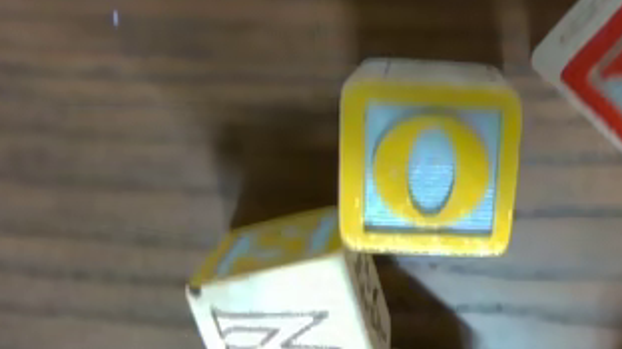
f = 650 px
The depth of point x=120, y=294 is 6.3 in.
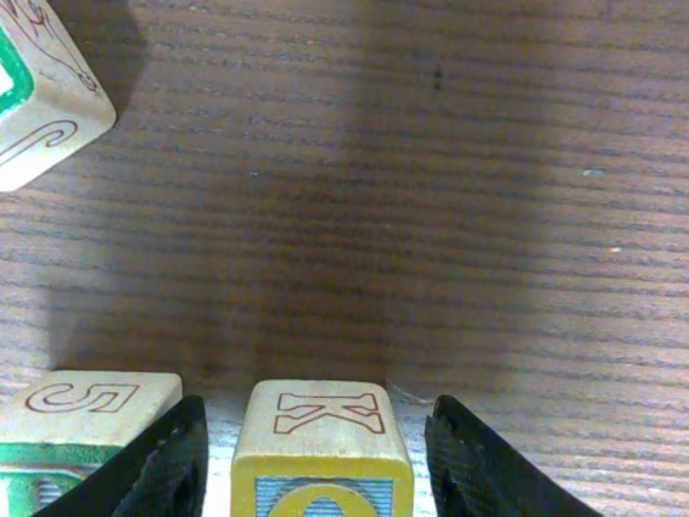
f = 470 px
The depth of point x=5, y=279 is 3.8 in.
